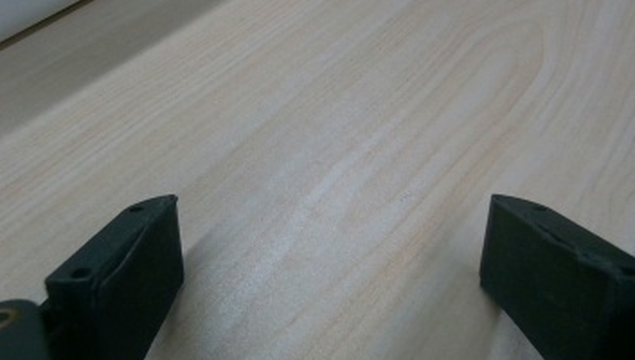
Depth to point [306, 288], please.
10.3 centimeters
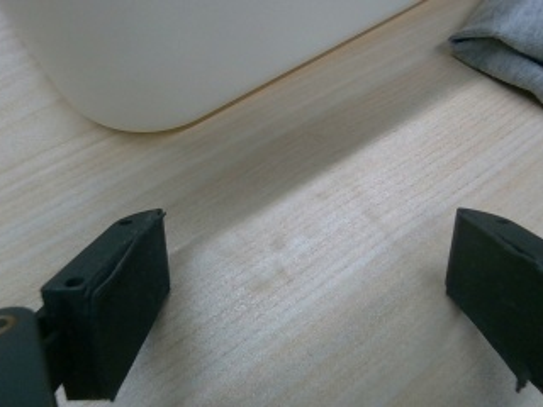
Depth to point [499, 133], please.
12.9 centimeters
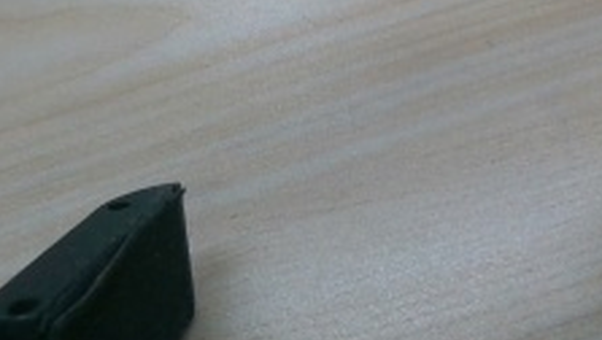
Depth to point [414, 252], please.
11.7 centimeters
